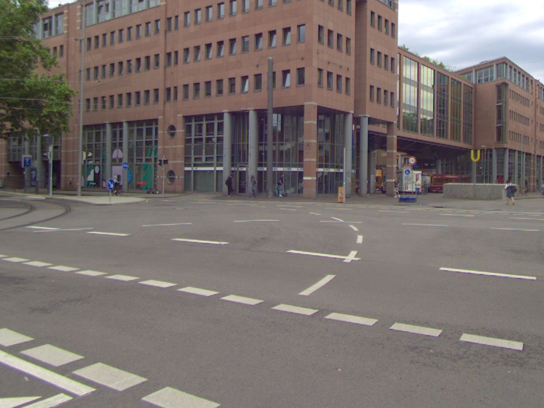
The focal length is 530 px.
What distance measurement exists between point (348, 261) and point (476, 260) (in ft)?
8.20

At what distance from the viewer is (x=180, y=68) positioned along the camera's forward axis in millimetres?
47424

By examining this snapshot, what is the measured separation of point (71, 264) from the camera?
805 centimetres

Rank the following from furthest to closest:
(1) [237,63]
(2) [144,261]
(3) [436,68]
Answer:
(3) [436,68]
(1) [237,63]
(2) [144,261]

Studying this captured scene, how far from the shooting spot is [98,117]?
55.2 meters

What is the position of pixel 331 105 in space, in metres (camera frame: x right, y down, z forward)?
(4.78, -7.64, 42.52)

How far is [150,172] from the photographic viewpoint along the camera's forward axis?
5087cm

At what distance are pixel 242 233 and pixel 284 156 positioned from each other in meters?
31.4

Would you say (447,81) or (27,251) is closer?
(27,251)

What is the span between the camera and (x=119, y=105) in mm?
52867

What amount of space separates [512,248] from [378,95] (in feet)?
125

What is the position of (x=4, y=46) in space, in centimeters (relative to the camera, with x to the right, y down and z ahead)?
(-2253, -1272, 4405)

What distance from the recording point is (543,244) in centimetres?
1241

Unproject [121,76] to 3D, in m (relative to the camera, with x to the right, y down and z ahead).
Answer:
(-15.11, -12.24, 52.59)

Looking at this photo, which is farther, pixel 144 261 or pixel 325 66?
pixel 325 66

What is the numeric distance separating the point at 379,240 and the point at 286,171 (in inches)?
1243

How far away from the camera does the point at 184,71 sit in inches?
1856

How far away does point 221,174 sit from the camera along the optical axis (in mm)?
44603

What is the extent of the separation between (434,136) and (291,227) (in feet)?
215

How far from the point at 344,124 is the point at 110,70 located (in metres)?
25.5

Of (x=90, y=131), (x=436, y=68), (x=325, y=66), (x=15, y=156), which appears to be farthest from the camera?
(x=436, y=68)

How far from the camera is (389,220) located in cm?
1731

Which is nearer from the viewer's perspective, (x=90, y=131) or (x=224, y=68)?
(x=224, y=68)
